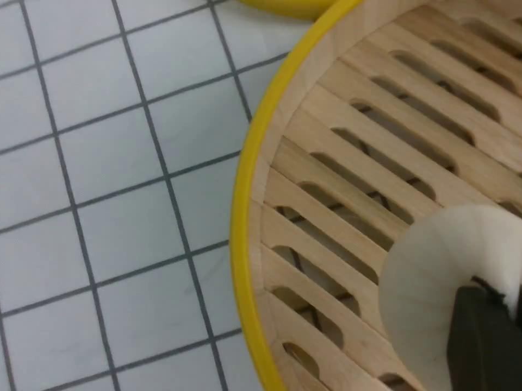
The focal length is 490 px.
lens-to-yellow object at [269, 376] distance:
160 millimeters
